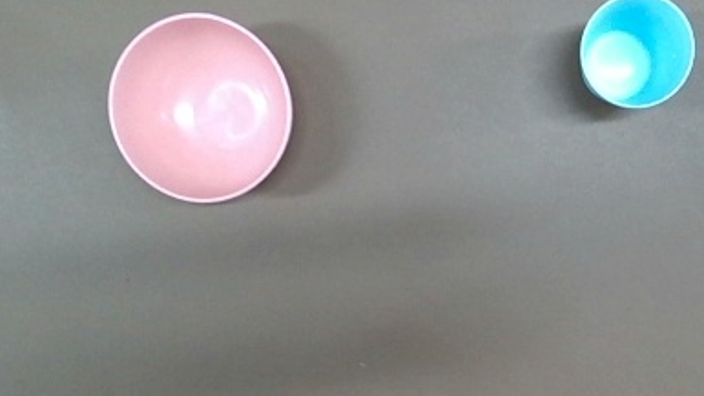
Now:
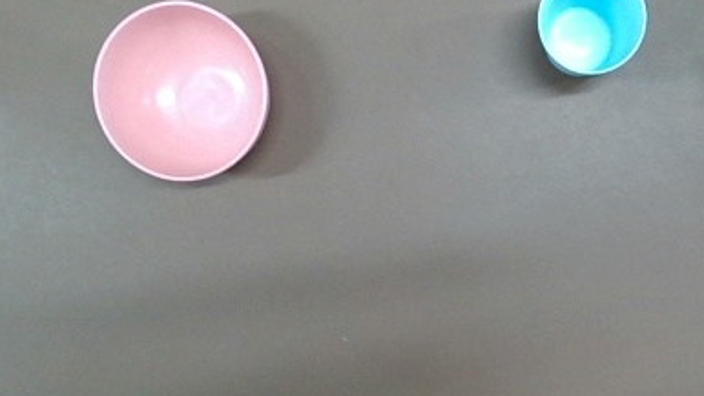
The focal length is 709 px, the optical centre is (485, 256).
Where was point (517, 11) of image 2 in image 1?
[553, 32]
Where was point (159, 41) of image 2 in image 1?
[178, 53]
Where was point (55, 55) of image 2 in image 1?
[67, 62]
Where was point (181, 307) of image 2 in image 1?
[194, 327]
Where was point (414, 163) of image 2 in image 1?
[441, 187]
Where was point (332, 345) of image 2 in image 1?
[350, 372]
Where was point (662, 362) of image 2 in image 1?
out of view
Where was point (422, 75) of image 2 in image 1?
[452, 96]
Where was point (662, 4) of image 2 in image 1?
out of view
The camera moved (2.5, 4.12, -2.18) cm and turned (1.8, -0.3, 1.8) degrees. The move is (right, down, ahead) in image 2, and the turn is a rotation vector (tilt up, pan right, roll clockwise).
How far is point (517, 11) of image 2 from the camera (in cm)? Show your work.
In image 1: (553, 32)
Lens distortion: small
With the camera's turn undone = (553, 32) rotated by (-1.8, 0.3, -1.8) degrees = (549, 54)
Shift in y = 54 - 11 = 43 px
Pixels from centre = 54 - 256 = -202 px
Depth = (focal length * move down - pixels from centre * move ahead) / shift = (709 * 4.12 - (-202) * (-2.18)) / 43 = (2921.08 - 440.36) / 43 = 2480.72 / 43 = 57.7 cm
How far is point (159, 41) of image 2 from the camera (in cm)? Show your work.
In image 1: (178, 53)
Lens distortion: small
With the camera's turn undone = (178, 53) rotated by (-1.8, 0.3, -1.8) degrees = (179, 87)
Shift in y = 87 - 41 = 46 px
Pixels from centre = 87 - 256 = -169 px
Depth = (focal length * move down - pixels from centre * move ahead) / shift = (709 * 4.12 - (-169) * (-2.18)) / 46 = (2921.08 - 368.42) / 46 = 2552.66 / 46 = 55.5 cm
